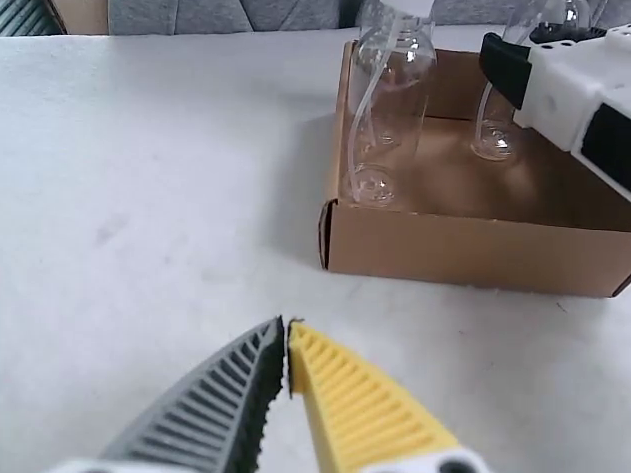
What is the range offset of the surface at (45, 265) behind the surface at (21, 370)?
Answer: approximately 4.7 centimeters
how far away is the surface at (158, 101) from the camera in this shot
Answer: approximately 40.6 centimeters
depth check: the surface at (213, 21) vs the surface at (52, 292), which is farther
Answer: the surface at (213, 21)
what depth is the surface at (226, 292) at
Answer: approximately 27.4 centimeters
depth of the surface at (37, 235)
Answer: approximately 30.3 centimeters
